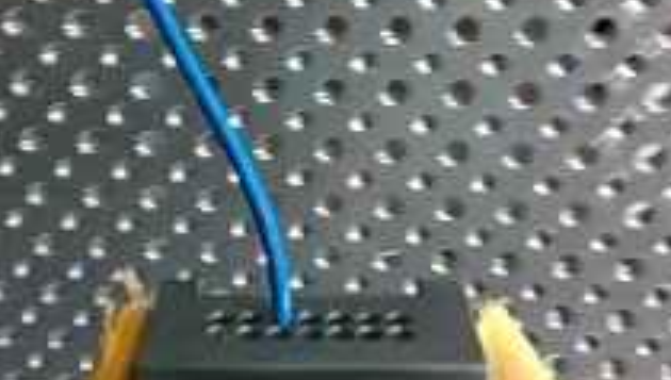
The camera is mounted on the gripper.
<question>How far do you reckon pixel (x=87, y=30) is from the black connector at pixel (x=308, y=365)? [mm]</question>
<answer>approximately 222 mm</answer>
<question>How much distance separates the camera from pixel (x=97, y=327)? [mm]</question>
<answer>approximately 350 mm</answer>
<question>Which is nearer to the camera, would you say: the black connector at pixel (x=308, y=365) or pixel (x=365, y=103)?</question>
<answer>the black connector at pixel (x=308, y=365)</answer>
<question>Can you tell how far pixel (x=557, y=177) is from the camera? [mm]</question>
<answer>approximately 312 mm</answer>
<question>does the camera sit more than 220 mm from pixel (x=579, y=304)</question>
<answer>yep</answer>
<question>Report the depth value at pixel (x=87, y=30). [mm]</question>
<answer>approximately 305 mm</answer>
